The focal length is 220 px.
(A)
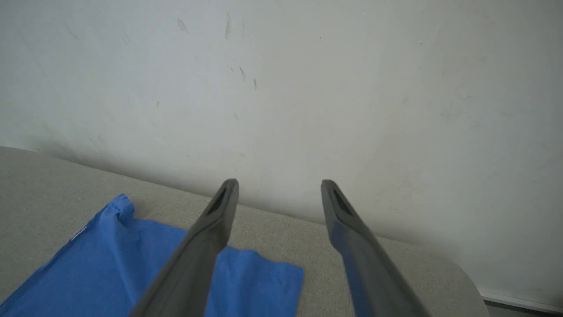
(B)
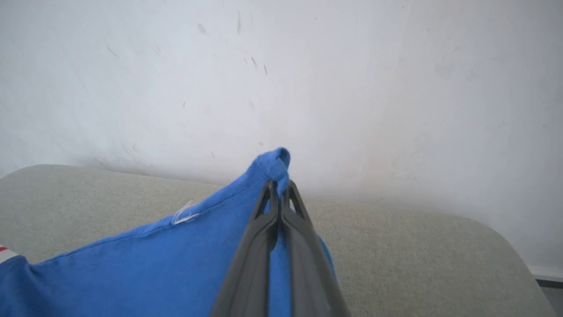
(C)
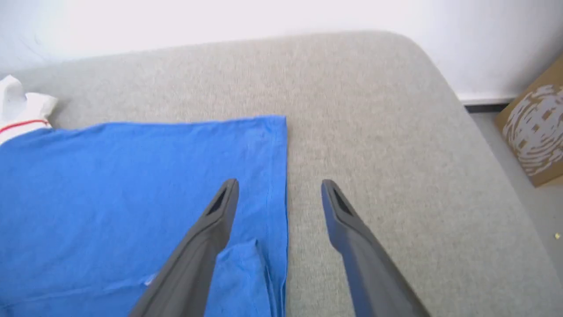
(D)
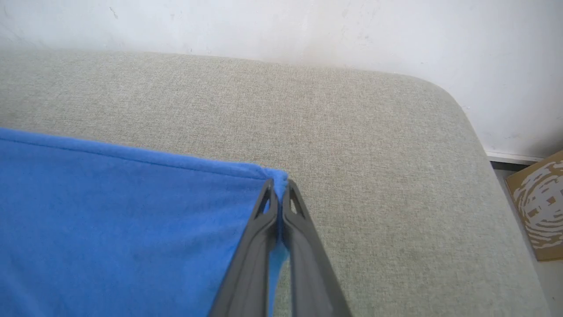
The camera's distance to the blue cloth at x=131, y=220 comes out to 0.157 m.
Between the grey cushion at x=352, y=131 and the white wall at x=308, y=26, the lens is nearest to the grey cushion.
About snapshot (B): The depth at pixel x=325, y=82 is 0.343 m.
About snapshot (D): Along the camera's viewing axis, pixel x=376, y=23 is 0.342 m out.
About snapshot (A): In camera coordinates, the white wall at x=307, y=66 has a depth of 0.262 m.
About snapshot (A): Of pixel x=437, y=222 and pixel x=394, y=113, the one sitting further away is pixel x=437, y=222.
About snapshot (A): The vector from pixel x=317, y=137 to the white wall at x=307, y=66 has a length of 0.110 m.
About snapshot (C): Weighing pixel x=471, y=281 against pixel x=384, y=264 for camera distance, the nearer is pixel x=384, y=264.
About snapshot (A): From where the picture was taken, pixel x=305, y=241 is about 0.340 m away.
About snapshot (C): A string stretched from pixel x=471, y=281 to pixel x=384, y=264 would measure 0.181 m.
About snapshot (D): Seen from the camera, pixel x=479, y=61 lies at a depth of 0.375 m.
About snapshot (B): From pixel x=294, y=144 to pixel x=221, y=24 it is 0.240 m.
